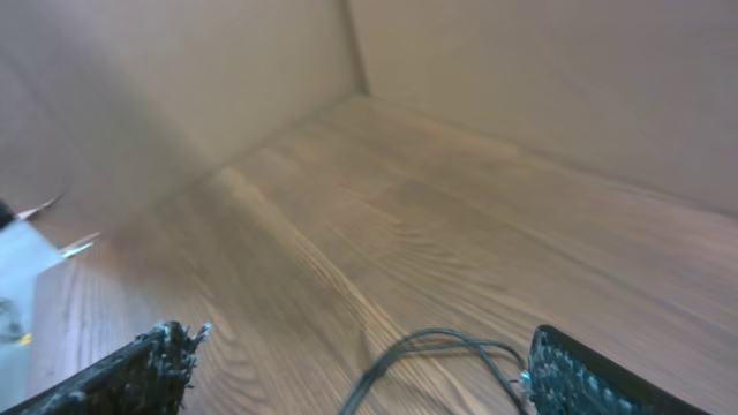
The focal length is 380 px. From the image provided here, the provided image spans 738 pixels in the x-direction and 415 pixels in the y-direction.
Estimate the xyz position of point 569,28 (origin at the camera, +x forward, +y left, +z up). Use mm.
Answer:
(474, -260, 227)

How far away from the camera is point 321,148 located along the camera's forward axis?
0.819 metres

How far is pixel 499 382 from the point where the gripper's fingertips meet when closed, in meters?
0.331

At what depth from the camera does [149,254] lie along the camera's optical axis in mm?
684

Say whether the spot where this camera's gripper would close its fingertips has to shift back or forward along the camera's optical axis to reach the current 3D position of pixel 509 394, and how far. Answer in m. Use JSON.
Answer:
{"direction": "forward", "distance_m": 0.259}

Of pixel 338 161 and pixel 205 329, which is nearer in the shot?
pixel 205 329

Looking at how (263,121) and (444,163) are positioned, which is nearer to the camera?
(444,163)

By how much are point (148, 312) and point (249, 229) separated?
19.9 cm

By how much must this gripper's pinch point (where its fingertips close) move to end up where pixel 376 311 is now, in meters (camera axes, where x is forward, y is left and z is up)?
(0.368, -0.013, -0.097)

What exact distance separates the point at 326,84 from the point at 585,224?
69.7 centimetres

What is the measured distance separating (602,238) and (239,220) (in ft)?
1.884

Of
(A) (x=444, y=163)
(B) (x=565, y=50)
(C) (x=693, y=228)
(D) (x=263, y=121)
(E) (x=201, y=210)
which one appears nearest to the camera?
(C) (x=693, y=228)

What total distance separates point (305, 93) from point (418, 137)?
0.348 m

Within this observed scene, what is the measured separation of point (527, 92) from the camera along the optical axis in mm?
575

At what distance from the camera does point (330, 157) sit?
2.552ft

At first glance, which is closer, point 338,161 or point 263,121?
point 338,161

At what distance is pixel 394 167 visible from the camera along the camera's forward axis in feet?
2.267

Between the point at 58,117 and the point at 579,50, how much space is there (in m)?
0.848

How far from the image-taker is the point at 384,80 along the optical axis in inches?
33.97

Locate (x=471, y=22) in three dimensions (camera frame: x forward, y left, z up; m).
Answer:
(0.589, -0.167, 0.290)

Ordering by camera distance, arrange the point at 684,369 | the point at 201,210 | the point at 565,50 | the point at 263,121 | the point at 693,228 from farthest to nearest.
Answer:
the point at 263,121 → the point at 201,210 → the point at 565,50 → the point at 693,228 → the point at 684,369

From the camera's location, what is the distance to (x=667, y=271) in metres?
0.405

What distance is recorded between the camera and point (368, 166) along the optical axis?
0.718 meters

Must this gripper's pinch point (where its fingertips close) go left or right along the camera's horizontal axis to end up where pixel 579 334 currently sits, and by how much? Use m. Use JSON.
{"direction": "right", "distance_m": 0.218}

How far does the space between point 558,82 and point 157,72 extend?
718mm

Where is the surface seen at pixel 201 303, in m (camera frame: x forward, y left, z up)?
(0.553, 0.244, -0.146)

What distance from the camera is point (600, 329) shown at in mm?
377
